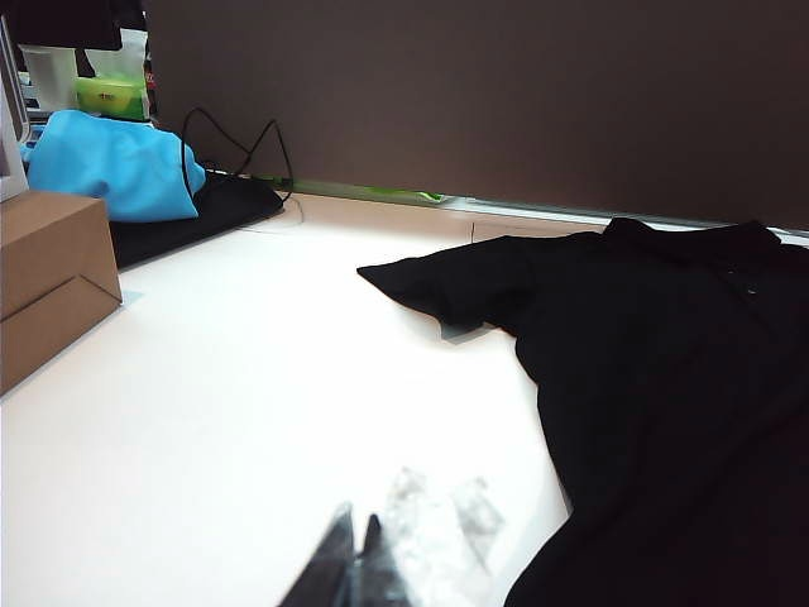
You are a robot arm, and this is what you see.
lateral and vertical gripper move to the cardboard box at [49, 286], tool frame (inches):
9.4 to the left and 3.9 down
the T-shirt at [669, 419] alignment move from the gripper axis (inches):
6.6 to the right and 6.3 down
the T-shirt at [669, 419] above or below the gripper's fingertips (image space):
above
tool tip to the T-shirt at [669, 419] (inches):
12.5
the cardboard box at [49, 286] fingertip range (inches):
15.0
